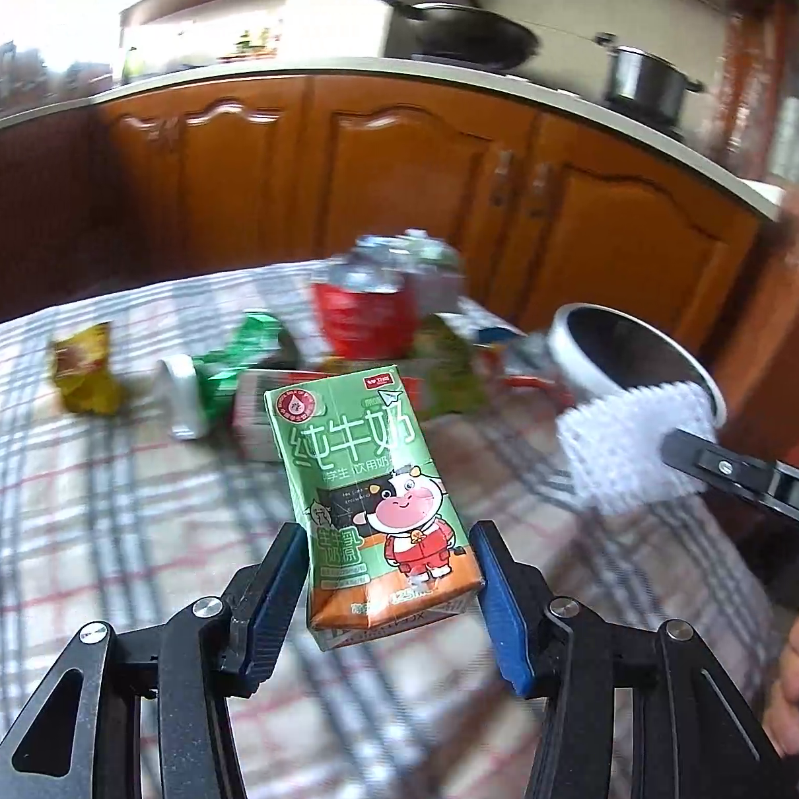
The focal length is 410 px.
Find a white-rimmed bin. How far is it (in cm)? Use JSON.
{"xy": [636, 349], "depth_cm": 41.6}
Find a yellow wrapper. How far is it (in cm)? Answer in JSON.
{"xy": [84, 376], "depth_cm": 19.1}
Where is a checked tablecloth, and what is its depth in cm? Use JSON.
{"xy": [41, 521], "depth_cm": 15.2}
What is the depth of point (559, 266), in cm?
65.7
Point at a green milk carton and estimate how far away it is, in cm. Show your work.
Location: (368, 483)
Endpoints: (296, 519), (445, 488)
Size in the image = √((445 − 296)² + (519 − 488)²) = 152 px
True size ≈ 4.2 cm
Distance = focal length × true size ÷ size in the image = 410 × 4.2 ÷ 152 = 11.3 cm
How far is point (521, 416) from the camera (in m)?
0.275
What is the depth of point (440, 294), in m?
0.244
